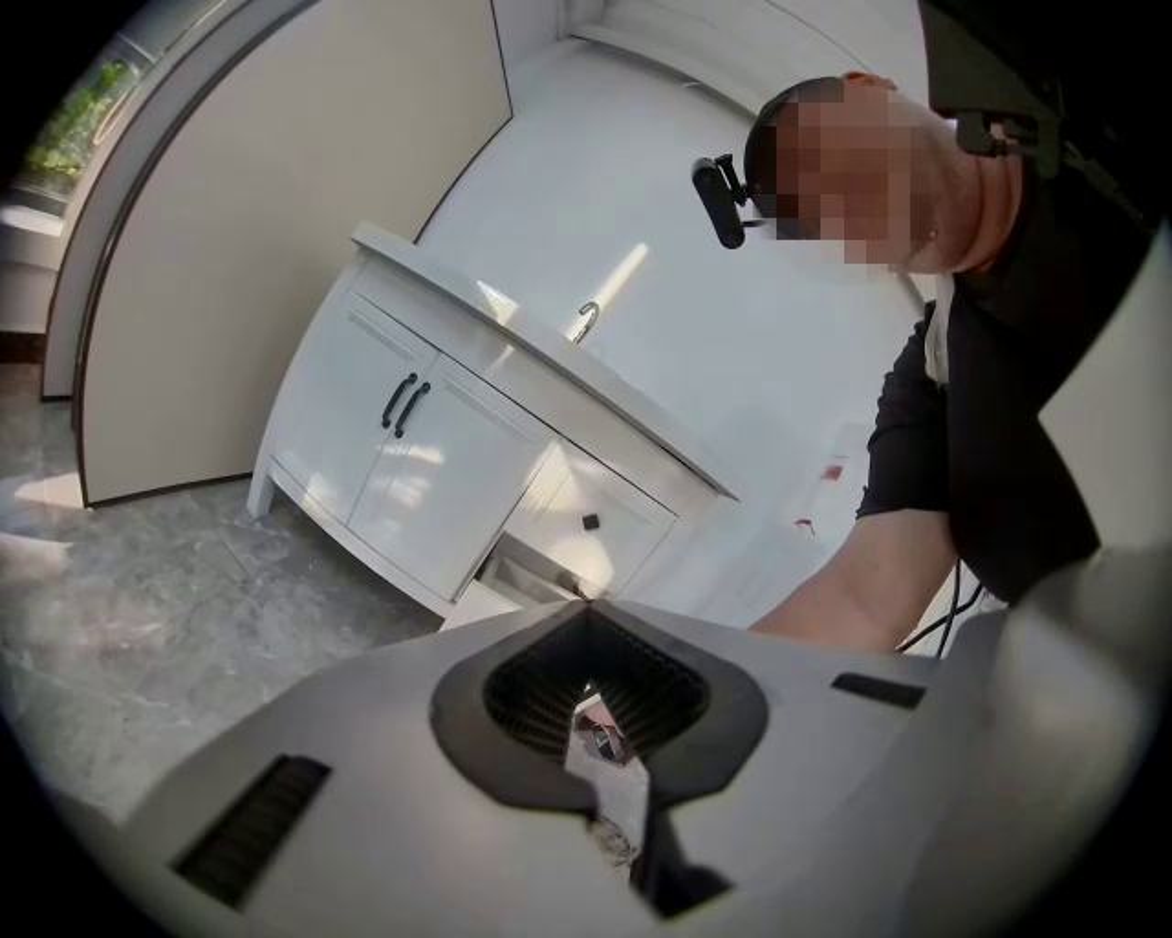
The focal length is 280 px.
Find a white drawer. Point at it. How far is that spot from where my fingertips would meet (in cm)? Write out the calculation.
Where the fingertips would meet: at (604, 593), depth ≈ 11.0 cm
White drawer: at (572, 490), depth ≈ 55.2 cm
Forward = object depth - fingertip depth = 55.2 - 11.0 = 44.2 cm
Right of the fingertips ≈ -3.4 cm
Down from the fingertips ≈ -0.4 cm
Total distance = sqrt(forward^2 + right^2 + down^2) = sqrt(44.2^2 + (-3.4)^2 + (-0.4)^2) = 44.3 cm
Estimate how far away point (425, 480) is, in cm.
52.8
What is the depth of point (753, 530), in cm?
104.9
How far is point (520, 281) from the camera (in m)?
0.918
